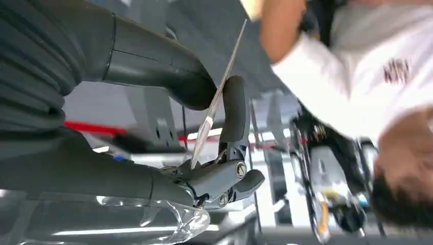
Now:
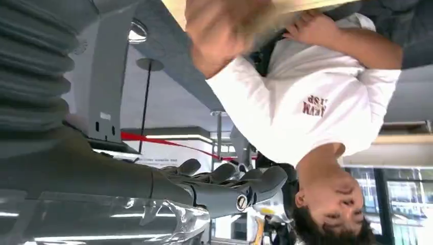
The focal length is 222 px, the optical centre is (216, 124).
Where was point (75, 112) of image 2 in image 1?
[136, 122]
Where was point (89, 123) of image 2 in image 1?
[151, 132]
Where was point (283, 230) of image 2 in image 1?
[350, 210]
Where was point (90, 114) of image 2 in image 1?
[149, 123]
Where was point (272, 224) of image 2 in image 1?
[337, 204]
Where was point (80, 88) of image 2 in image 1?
[135, 100]
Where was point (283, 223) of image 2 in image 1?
[348, 202]
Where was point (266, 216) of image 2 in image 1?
[329, 197]
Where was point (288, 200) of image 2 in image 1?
[351, 178]
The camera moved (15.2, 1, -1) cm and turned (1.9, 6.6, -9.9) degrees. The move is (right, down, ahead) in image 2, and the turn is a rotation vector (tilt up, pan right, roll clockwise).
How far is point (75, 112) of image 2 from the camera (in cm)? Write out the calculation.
In image 1: (136, 122)
Lens distortion: small
Without the rotation = (136, 122) rotated by (-1.9, -6.6, 9.9) degrees = (107, 113)
Parallax in x = 107 - 75 = 32 px
Pixels from centre = 107 - 216 = -109 px
Depth = (focal length * move right - pixels from centre * move ahead) / parallax = (222 * 15.2 - (-109) * (-1)) / 32 = (3374.4 - 109) / 32 = 3265.4 / 32 = 102.0 cm
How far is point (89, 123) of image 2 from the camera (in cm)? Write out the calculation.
In image 1: (151, 132)
Lens distortion: small
Without the rotation = (151, 132) rotated by (-1.9, -6.6, 9.9) degrees = (121, 126)
Parallax in x = 121 - 89 = 32 px
Pixels from centre = 121 - 216 = -95 px
Depth = (focal length * move right - pixels from centre * move ahead) / parallax = (222 * 15.2 - (-95) * (-1)) / 32 = (3374.4 - 95) / 32 = 3279.4 / 32 = 102.5 cm
